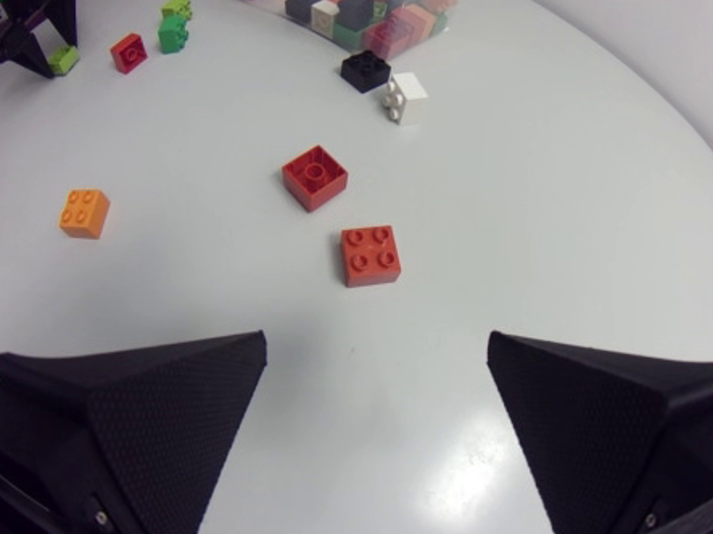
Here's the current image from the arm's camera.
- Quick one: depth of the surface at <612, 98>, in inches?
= 13.9
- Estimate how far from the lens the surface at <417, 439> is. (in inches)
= 7.8
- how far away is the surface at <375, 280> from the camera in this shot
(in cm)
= 22.4
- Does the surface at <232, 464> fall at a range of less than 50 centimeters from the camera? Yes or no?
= Yes
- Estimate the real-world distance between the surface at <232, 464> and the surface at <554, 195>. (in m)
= 0.312
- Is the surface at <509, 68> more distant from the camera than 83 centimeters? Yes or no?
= No
